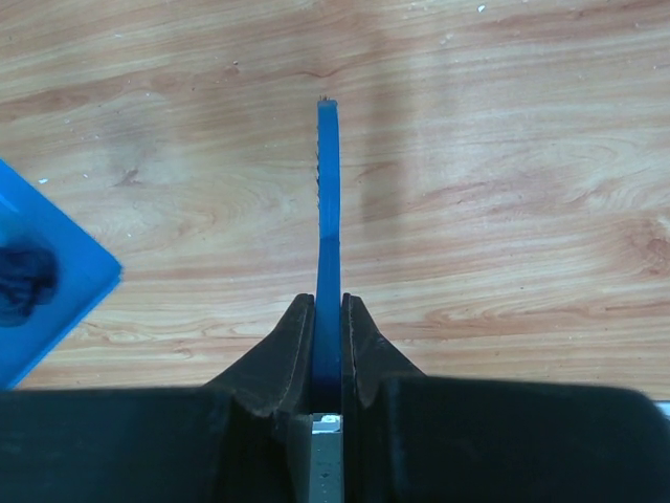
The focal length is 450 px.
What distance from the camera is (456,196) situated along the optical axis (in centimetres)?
29.3

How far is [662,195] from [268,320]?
0.274m

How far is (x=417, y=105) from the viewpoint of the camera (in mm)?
279

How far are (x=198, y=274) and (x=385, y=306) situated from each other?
0.473ft

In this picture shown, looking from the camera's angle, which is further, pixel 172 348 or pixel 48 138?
pixel 172 348

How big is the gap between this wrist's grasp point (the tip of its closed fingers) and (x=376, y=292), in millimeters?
179

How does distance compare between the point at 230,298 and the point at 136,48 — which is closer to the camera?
the point at 136,48

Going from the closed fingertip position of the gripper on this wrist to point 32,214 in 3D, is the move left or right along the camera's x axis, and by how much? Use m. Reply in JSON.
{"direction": "left", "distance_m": 0.115}

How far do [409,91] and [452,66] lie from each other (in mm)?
28

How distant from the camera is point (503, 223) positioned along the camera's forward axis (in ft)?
0.963

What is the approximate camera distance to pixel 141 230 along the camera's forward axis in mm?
339

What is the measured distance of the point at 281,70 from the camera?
0.936 feet

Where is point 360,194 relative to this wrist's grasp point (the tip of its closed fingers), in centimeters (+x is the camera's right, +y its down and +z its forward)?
(2.6, -5.6, 15.3)

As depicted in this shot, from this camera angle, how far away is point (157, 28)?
28.9 cm

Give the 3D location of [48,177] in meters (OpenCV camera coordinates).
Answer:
(-0.220, -0.057, 0.337)

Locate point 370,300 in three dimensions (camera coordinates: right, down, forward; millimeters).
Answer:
(25, 35, 326)

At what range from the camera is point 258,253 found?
32.9 cm

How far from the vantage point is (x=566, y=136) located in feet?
0.888

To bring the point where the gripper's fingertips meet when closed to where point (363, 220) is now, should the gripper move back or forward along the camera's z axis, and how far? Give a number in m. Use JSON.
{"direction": "forward", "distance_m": 0.159}

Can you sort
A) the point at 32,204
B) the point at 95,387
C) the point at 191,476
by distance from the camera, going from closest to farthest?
the point at 191,476
the point at 32,204
the point at 95,387

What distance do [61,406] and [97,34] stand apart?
337mm

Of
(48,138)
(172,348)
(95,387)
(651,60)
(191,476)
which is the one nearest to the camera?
(191,476)

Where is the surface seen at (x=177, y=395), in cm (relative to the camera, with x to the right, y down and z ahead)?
(-1.2, 1.1, 3.3)

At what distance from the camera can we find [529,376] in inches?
12.78

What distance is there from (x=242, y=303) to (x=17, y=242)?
17.7 cm

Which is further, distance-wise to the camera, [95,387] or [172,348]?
[95,387]

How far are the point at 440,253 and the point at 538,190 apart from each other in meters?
0.073
